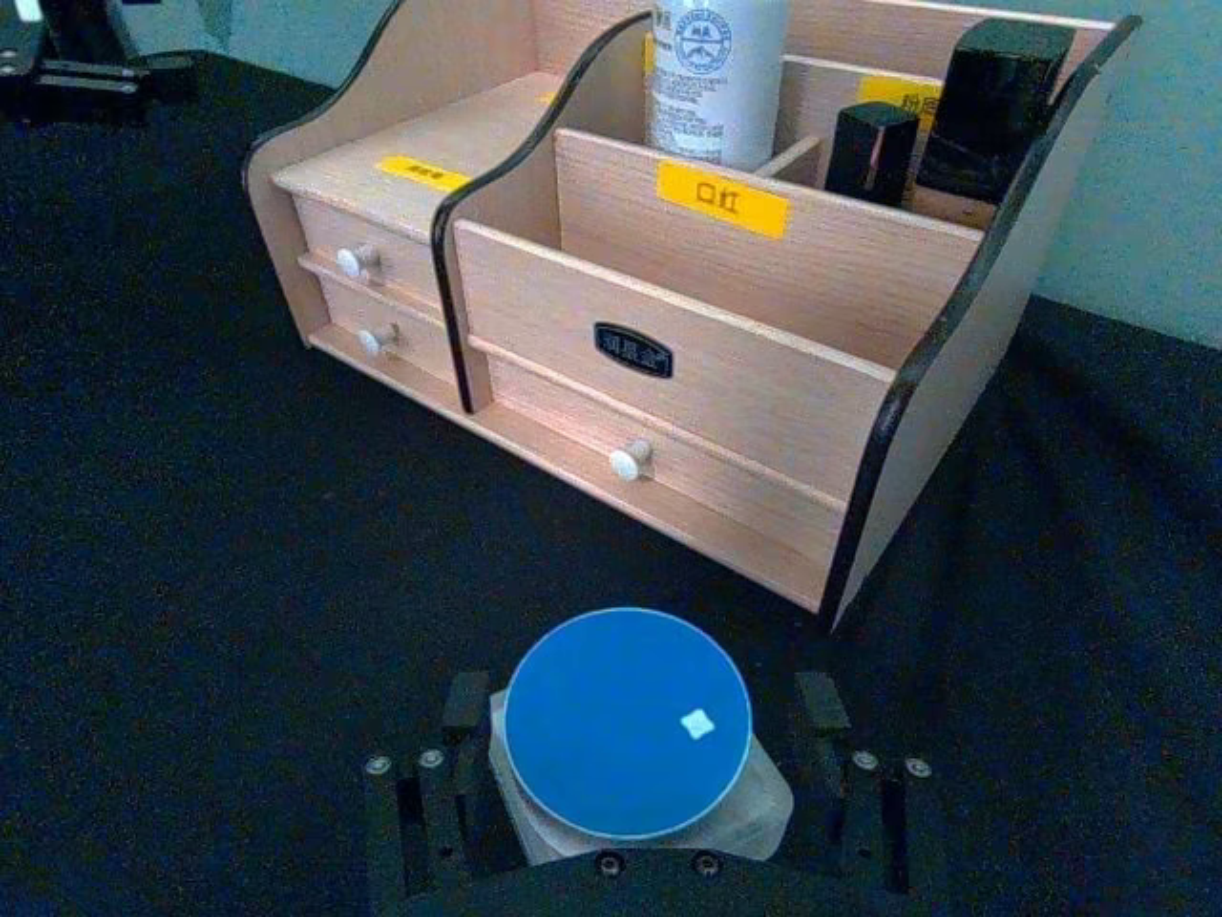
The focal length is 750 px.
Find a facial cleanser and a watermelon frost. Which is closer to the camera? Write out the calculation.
Facial cleanser: at (716, 65), depth ≈ 23.9 cm
Watermelon frost: at (629, 723), depth ≈ 15.9 cm
Depths: 15.9 < 23.9
Closer: watermelon frost
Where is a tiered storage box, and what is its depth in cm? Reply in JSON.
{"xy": [726, 365], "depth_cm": 21.9}
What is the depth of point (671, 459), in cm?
26.5
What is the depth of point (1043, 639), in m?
0.234
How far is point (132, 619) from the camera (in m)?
0.252
